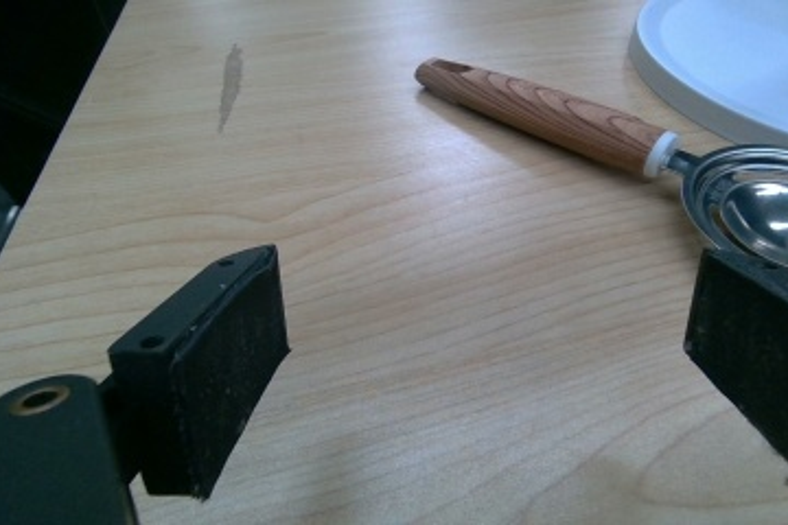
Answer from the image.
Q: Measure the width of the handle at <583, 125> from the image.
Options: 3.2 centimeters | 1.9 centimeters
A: 1.9 centimeters
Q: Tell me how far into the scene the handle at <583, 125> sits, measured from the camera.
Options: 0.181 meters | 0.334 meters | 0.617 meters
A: 0.181 meters
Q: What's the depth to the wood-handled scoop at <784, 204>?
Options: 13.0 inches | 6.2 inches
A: 6.2 inches
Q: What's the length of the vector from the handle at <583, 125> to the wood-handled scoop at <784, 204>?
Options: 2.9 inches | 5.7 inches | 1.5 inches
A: 2.9 inches
